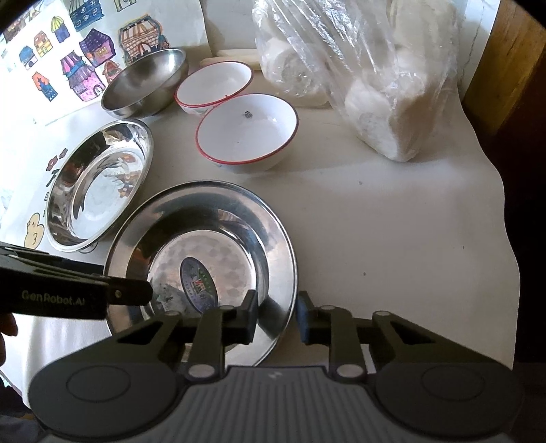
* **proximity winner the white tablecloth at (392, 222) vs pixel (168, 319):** pixel (168, 319)
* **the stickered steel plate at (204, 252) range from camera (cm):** 17.9
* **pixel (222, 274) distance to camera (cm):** 17.3
